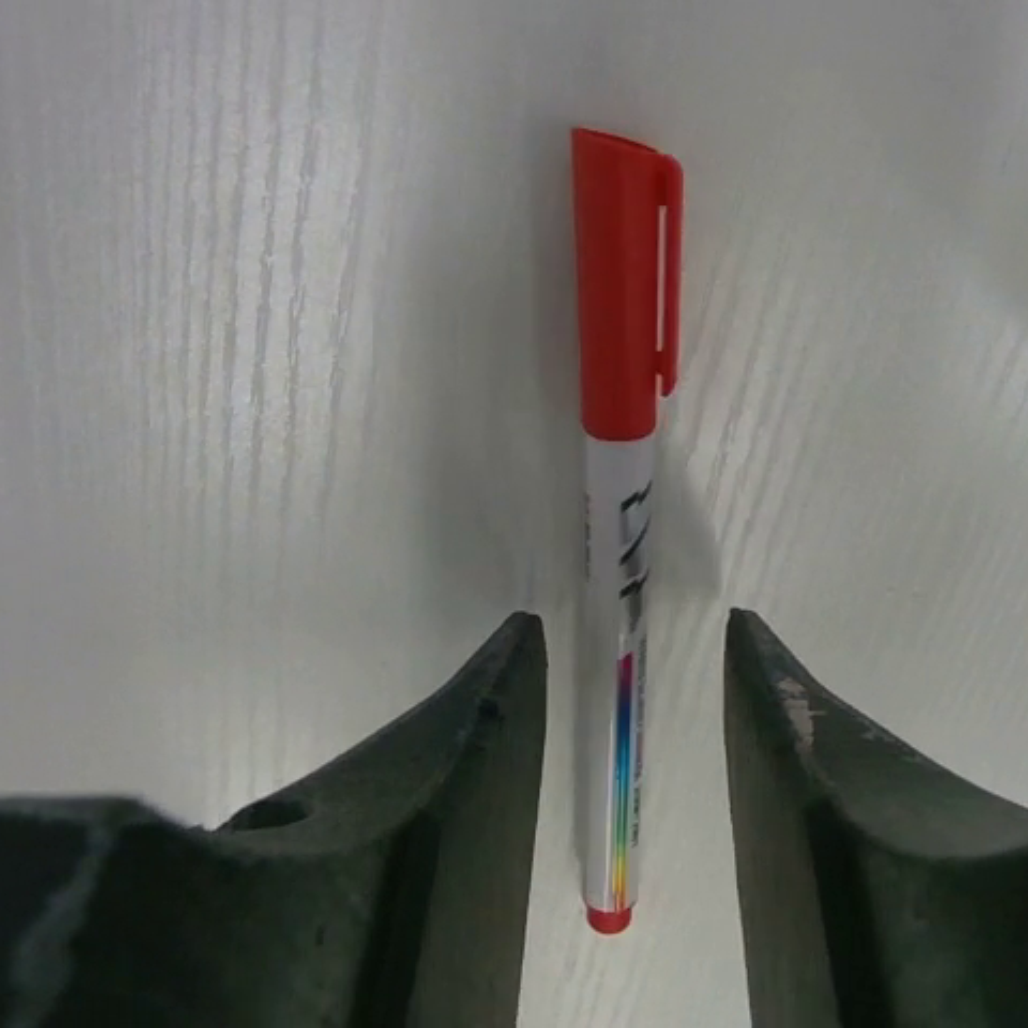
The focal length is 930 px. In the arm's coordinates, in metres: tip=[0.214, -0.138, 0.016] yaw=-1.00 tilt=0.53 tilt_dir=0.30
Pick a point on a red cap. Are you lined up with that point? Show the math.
Red cap: at (626, 176)
Spot straight below the gripper: (626, 615)
Offset right in the image ≈ 0.001 m
Offset up in the image ≈ 0.070 m
Image right, in the arm's axes = (cos(yaw), sin(yaw)) = (cos(-1.00), sin(-1.00)) = (0.540, -0.841)
Image up, in the arm's axes = (-sin(yaw), cos(yaw)) = (0.841, 0.540)
Move = offset right × image right + offset up × image up = 0.001 × (0.540, -0.841) + 0.070 × (0.841, 0.540) = (0.059, 0.037) m
New position = tip + move = (0.214, -0.138) + (0.059, 0.037) = (0.273, -0.101) m
Length of the move = √(0.059² + 0.037²) = 0.070 m
Lined up (within 0.02 m)? 0.070 ≥ 0.02, so no
